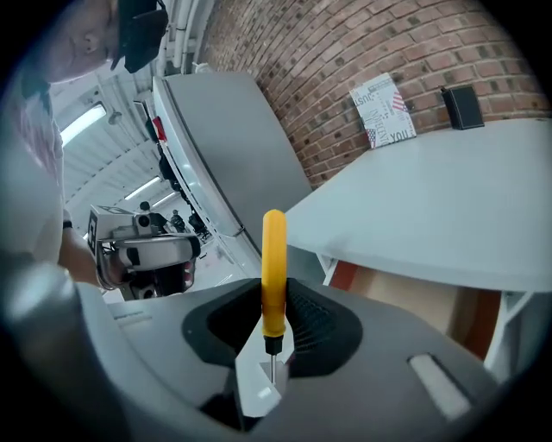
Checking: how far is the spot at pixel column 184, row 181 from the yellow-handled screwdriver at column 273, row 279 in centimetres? 108cm
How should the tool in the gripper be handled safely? It should be gripped firmly by its handle, with the metal tip directed away from people.
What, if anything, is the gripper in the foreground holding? A yellow-handled screwdriver.
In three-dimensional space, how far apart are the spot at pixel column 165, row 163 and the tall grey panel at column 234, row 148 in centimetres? 74cm
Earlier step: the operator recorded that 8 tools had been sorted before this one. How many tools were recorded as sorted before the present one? 8 tools.
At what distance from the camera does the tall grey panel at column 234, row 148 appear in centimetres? 51cm
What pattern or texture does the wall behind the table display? The wall displays a pattern of reddish-brown bricks separated by lighter mortar lines.
